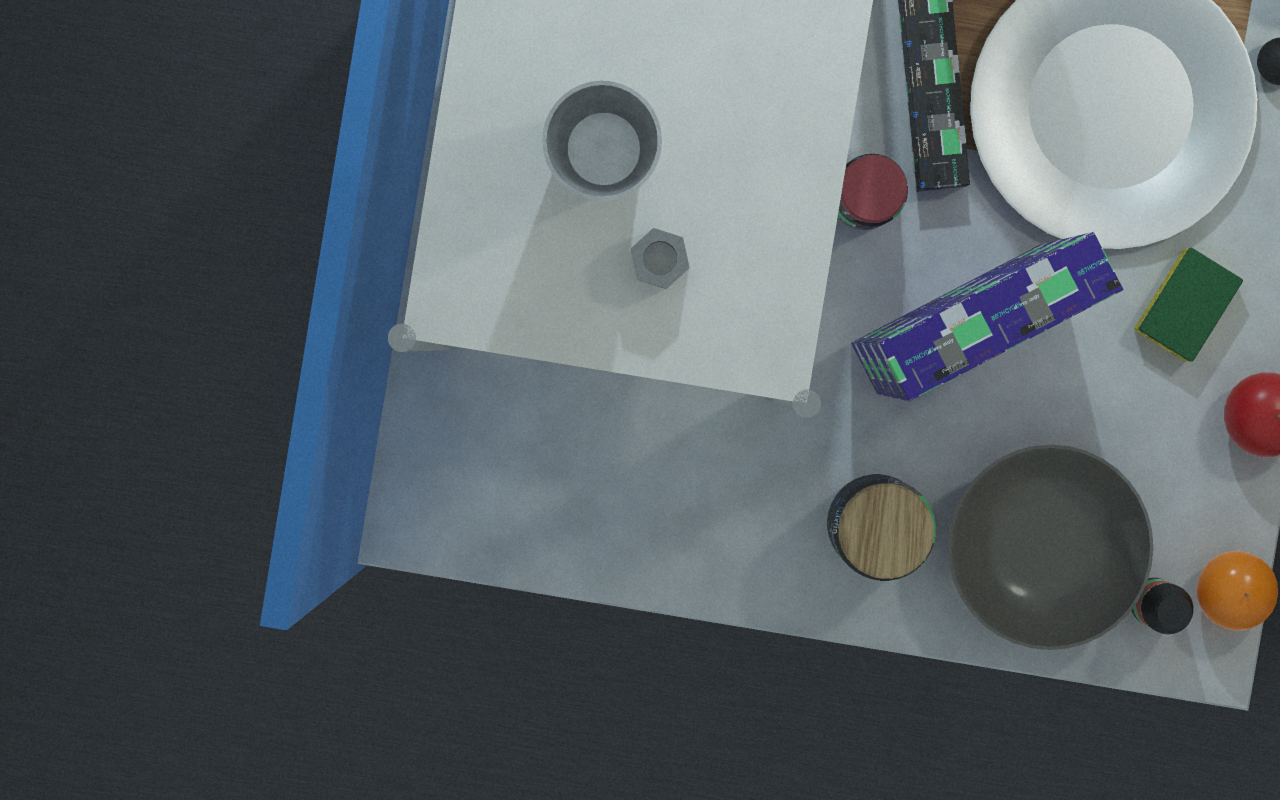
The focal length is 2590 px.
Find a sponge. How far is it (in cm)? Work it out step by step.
Location: (1188, 304)
Edges: (1162, 346), (1214, 262)
Apparent size = √((1214 - 1162)² + (346 - 262)²) = 99 px
Physical size ≈ 8.8 cm
Distance = focal length · physical size / apparent size = 2590 · 8.8 / 99 = 230.2 cm
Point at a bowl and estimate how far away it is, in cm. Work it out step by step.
Location: (1050, 547)
Edges: (978, 475), (1122, 619)
Apparent size = √((1122 - 978)² + (619 - 475)²) = 204 px
Physical size ≈ 18.0 cm
Distance = focal length · physical size / apparent size = 2590 · 18.0 / 204 = 228.5 cm
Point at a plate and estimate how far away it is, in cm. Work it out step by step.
Location: (1113, 114)
Edges: (972, 124), (1255, 124)
Apparent size = 1255 - 972 = 283 px
Physical size ≈ 25.4 cm
Distance = focal length · physical size / apparent size = 2590 · 25.4 / 283 = 232.5 cm
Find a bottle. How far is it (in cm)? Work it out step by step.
Location: (1164, 607)
Edges: (1141, 594), (1190, 620)
Apparent size = √((1190 - 1141)² + (620 - 594)²) = 55 px
Physical size ≈ 5.0 cm
Distance = focal length · physical size / apparent size = 2590 · 5.0 / 55 = 235.5 cm
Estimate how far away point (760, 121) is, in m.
1.862
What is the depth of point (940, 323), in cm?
205.7
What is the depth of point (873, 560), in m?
2.241
